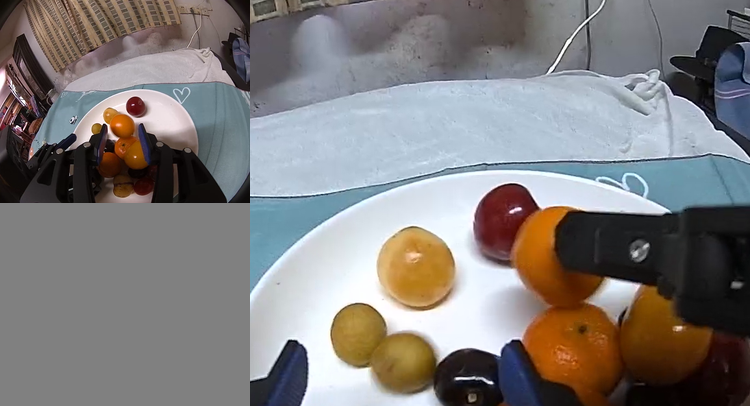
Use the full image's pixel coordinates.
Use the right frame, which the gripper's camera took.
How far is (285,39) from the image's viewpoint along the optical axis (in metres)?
0.74

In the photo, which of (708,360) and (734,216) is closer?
(734,216)

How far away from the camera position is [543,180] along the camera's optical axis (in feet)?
0.83

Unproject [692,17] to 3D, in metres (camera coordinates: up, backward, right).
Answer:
(0.602, -1.094, 0.661)

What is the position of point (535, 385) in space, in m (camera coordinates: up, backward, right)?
(-0.045, -0.092, 0.011)

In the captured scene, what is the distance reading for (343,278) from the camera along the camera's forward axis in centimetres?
19.1

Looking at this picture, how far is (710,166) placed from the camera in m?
0.30

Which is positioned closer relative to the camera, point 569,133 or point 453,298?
point 453,298

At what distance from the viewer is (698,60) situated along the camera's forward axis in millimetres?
991

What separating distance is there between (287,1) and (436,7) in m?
0.34

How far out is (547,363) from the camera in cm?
14.2

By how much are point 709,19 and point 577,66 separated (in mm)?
581

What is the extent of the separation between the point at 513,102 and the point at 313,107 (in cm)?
22.8

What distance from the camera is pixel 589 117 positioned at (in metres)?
0.40

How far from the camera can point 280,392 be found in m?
0.08

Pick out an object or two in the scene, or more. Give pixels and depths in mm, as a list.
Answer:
- larger yellow-orange fruit [417, 268]: 182 mm
- white plate [286, 300]: 163 mm

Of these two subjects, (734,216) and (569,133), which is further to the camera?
(569,133)

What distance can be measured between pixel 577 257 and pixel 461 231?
0.13 meters
